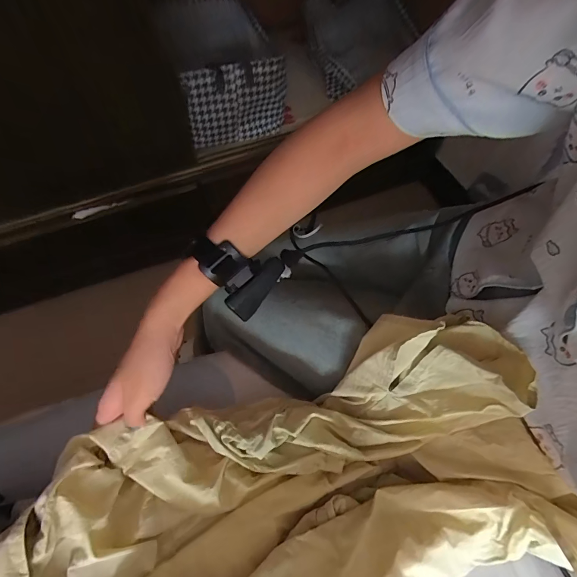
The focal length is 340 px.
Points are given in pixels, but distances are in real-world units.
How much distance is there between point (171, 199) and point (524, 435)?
96.6 centimetres

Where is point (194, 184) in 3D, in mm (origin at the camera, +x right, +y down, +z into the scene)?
(-277, -306, 994)

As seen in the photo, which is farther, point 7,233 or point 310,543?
point 7,233

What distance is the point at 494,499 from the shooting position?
0.996 ft

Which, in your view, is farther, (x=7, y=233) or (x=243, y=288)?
(x=7, y=233)

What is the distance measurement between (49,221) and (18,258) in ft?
0.720

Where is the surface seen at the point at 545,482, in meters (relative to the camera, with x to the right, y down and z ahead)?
(0.223, 0.169, 0.294)

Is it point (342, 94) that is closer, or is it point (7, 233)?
point (7, 233)

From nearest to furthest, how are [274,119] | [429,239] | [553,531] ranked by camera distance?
1. [553,531]
2. [429,239]
3. [274,119]

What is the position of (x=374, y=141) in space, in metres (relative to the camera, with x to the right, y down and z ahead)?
(0.074, -0.126, 0.290)

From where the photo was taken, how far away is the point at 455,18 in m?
0.214

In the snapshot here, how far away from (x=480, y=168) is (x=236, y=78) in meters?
0.685

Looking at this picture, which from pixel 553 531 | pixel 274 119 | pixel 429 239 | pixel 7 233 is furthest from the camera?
pixel 274 119

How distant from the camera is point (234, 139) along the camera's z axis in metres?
1.058

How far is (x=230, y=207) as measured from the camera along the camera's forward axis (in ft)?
0.987

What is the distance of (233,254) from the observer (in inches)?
11.86

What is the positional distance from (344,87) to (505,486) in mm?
1162

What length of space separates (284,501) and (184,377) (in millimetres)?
204

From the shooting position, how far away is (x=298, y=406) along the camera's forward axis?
1.218ft

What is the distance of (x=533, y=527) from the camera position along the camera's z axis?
29.8cm

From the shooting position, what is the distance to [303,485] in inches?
13.16

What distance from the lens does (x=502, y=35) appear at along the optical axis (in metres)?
0.195

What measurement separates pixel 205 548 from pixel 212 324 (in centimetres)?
29.1
